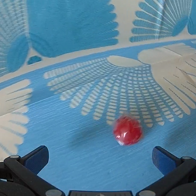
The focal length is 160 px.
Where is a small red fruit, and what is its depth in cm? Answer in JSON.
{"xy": [127, 132], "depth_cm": 15.5}
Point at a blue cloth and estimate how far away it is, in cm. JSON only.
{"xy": [85, 169], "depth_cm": 15.7}
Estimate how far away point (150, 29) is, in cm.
24.7
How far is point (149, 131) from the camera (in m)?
0.18
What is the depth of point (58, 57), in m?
0.22
